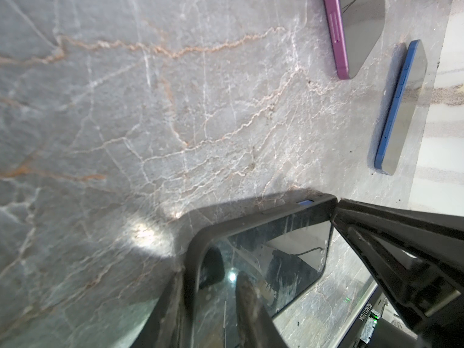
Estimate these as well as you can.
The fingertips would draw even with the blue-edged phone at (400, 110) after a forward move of 17.6 centimeters.
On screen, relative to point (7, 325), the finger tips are higher.
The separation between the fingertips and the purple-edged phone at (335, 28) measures 16.3 centimeters.
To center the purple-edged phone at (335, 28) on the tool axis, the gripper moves 8.6 centimeters to the right and 10.2 centimeters up.
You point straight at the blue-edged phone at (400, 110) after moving 23.1 centimeters to the right and 3.3 centimeters up.
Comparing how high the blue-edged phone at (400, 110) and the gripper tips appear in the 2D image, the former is higher.
